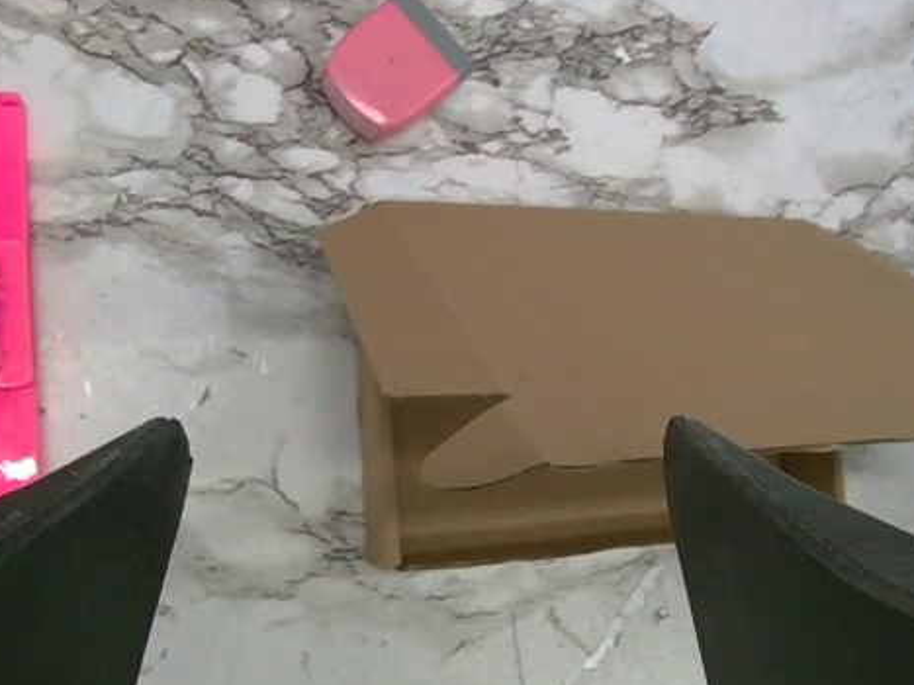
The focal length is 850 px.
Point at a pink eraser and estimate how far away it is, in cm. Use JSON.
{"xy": [402, 63], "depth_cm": 33.0}
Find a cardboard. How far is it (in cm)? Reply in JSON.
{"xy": [562, 327], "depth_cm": 24.2}
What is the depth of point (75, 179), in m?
0.30
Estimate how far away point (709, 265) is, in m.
0.31
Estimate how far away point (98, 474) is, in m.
0.11
